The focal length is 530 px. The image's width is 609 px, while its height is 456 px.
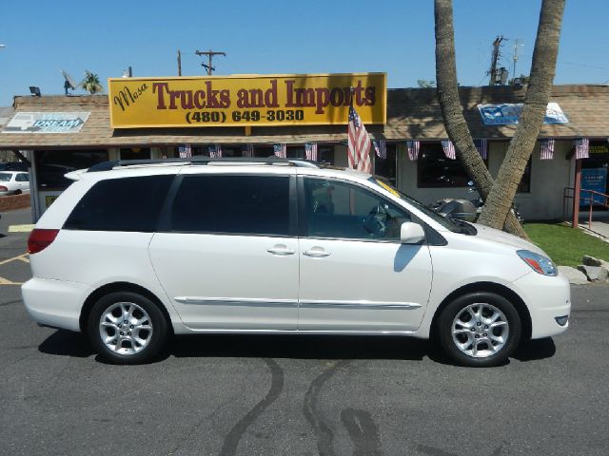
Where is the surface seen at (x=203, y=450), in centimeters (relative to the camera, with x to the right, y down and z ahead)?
(-64, 140, 334)

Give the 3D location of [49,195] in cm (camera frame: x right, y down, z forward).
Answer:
(-730, -94, 1520)

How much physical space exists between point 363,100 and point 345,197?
9.45 metres

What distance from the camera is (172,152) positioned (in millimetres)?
15055

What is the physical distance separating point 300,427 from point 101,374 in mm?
1949

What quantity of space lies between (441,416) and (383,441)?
0.57m

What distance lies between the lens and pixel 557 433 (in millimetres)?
3533

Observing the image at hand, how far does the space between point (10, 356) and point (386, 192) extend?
12.5 ft

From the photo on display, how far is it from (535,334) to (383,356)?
52.2 inches

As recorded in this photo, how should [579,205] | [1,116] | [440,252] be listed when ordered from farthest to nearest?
[1,116], [579,205], [440,252]

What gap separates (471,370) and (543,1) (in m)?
7.32

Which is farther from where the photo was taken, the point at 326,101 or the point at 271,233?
the point at 326,101

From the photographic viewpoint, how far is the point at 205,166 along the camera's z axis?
4840 millimetres

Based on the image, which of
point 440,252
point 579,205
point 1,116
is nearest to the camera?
point 440,252

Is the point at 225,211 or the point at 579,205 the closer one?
the point at 225,211

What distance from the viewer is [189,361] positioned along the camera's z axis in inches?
191

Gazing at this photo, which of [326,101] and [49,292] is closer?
[49,292]

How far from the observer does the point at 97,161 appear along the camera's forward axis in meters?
15.4

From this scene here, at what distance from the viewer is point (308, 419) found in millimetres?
3732

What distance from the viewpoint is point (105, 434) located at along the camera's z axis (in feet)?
11.7

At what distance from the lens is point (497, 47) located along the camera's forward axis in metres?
40.5

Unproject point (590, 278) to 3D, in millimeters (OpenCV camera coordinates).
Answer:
(4339, 773, 8070)

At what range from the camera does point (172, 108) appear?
14.1m
